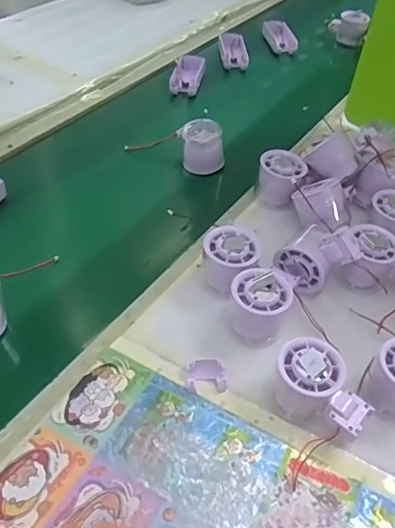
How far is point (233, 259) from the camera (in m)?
0.533
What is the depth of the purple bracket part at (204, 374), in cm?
48.1
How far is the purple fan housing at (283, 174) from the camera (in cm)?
67.2
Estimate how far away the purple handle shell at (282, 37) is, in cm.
106.8
